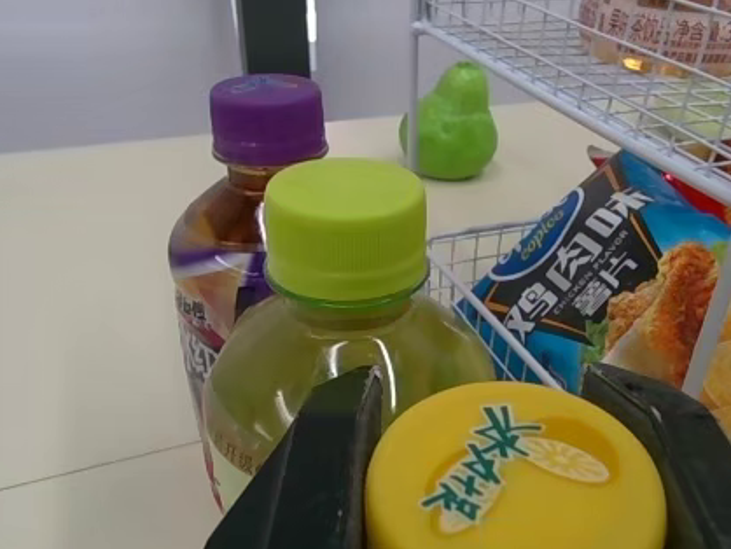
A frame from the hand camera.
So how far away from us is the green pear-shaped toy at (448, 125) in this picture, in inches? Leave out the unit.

20.2

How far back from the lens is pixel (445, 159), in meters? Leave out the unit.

0.522

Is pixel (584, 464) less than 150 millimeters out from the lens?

yes

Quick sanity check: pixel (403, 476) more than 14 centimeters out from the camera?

no

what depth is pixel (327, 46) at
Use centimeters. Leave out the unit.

79.0

